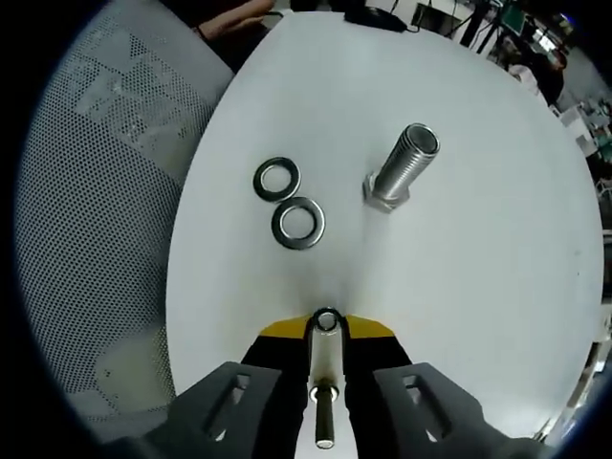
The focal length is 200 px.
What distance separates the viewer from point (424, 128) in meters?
0.08

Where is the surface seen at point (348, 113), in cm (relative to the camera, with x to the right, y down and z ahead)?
(2.7, -10.4, 15.9)

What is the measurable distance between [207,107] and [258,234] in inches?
6.49

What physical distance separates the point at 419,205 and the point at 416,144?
0.08 meters

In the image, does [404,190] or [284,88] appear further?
[284,88]

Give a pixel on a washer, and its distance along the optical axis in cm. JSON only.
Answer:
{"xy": [326, 319], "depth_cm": 12.5}

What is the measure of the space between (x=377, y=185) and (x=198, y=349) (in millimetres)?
184

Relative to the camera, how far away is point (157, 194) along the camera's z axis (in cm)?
14.3

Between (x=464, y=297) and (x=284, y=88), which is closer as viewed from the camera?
(x=464, y=297)

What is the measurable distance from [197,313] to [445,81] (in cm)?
37.5

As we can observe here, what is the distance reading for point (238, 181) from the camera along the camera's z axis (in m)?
0.15

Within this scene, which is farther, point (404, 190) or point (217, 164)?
point (217, 164)

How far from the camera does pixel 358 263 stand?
0.13 meters

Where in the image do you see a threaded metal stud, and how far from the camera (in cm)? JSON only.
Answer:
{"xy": [402, 168], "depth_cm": 9.3}

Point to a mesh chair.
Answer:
[115,142]

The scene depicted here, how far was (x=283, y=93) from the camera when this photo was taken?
16.6 cm

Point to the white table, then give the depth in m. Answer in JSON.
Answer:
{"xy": [478, 286], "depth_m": 0.126}

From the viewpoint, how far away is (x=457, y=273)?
0.424 feet

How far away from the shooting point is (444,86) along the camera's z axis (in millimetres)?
174

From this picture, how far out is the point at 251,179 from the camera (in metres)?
0.15

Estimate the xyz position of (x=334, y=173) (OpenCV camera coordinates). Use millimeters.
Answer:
(12, -41, 147)
